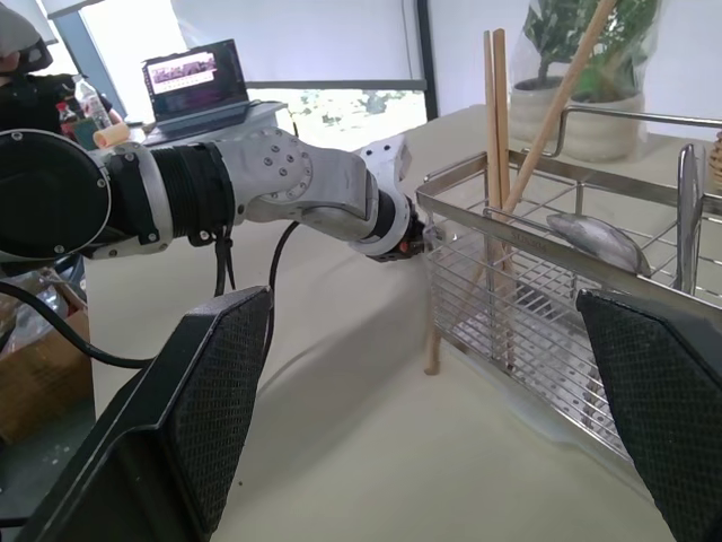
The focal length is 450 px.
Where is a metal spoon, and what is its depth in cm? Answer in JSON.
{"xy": [598, 239], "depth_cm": 20.0}
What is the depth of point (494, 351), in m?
0.33
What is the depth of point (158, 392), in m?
0.06
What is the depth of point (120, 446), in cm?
5.5
